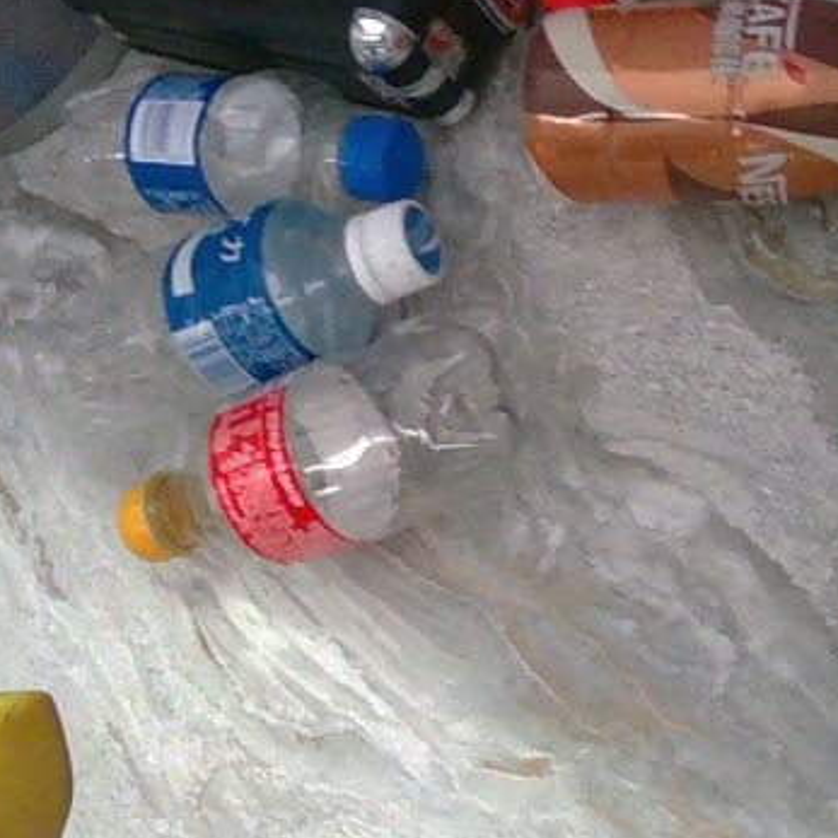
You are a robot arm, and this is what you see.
**To place a cup beside the orange cap at (155, 518) on the side away from the brown coffee bottle at (793, 97), should it go left or right of the orange cap at (155, 518) in the image?
A: right B: left**
B: left

**Gripper shoves the brown coffee bottle at (793, 97) sideways, camera view: which way does it go, right or left?
A: right B: left**
A: right

